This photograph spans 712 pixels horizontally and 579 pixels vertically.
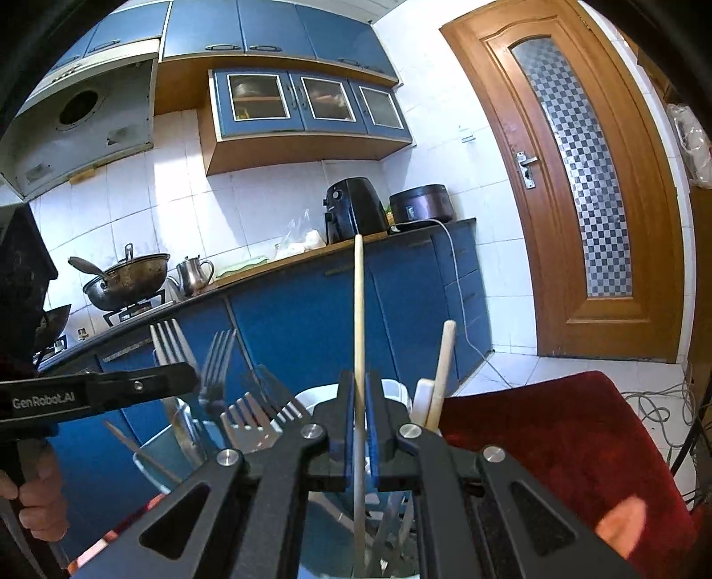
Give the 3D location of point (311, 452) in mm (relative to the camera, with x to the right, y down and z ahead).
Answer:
(-13, 42, 72)

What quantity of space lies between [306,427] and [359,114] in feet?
4.78

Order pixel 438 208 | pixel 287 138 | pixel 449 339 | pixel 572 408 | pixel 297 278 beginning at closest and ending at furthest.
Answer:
pixel 449 339 → pixel 572 408 → pixel 297 278 → pixel 287 138 → pixel 438 208

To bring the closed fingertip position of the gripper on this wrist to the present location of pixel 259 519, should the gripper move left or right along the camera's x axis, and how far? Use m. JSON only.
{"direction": "left", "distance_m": 0.023}

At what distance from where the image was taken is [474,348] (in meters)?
1.33

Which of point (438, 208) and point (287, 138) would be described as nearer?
point (287, 138)

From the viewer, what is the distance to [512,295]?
1.29 m

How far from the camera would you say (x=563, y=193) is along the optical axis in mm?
871

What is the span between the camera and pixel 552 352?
3.797 feet

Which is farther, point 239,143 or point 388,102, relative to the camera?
point 388,102

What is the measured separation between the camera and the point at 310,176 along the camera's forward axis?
51.81 inches

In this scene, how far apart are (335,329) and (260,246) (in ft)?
2.04

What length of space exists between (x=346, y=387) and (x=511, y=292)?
144.7cm

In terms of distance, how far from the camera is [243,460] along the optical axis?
6.4cm

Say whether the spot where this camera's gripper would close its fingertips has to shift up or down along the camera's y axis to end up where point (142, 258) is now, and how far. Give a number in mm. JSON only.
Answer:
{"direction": "up", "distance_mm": 181}

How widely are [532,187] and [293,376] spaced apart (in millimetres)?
1260

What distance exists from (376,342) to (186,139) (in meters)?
1.25

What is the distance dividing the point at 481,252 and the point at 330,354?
1.03 m

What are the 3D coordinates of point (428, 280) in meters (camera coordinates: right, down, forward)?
(0.291, -0.117, 1.087)

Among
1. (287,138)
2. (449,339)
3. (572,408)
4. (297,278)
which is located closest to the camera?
(449,339)

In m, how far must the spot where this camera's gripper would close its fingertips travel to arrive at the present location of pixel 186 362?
0.11

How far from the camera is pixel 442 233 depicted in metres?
1.15

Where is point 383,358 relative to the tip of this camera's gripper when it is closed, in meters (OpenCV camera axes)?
(0.091, 0.137, 0.811)

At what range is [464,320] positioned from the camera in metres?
1.26

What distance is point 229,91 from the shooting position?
0.74m

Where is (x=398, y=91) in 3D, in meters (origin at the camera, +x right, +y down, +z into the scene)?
(0.258, -1.336, 1.276)
